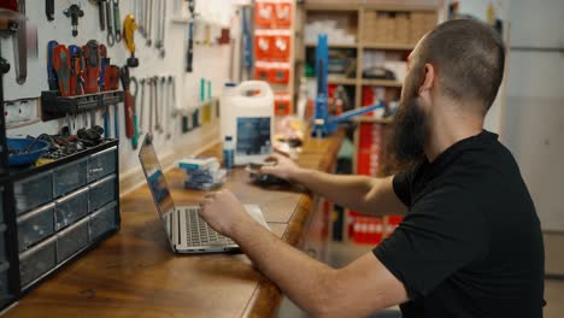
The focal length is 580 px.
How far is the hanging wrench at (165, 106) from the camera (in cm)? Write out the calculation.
Opposite edges: (167, 76), (166, 135)
Physical span across the view: about 24.4 cm
Span in pixels = sqrt((167 - 166)^2 + (135 - 76)^2) = 59 px
Depth = focal length * physical span / span in pixels = 580 * 24.4 / 59 = 239.9 cm
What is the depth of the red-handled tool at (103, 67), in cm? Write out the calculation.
Opposite edges: (104, 45), (104, 90)
Physical span across the view: about 14.1 cm
Span in pixels = 90 - 45 = 45 px
Depth = focal length * physical span / span in pixels = 580 * 14.1 / 45 = 181.7 cm
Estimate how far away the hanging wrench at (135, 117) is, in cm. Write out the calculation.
Opposite edges: (134, 76), (135, 149)
Physical span across the view: about 25.9 cm
Span in pixels = sqrt((135 - 134)^2 + (149 - 76)^2) = 73 px
Depth = focal length * physical span / span in pixels = 580 * 25.9 / 73 = 205.8 cm
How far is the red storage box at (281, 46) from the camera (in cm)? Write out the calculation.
Opposite edges: (282, 34), (282, 61)
Physical span across the view: about 17.9 cm
Span in pixels = 61 - 34 = 27 px
Depth = focal length * physical span / span in pixels = 580 * 17.9 / 27 = 384.5 cm
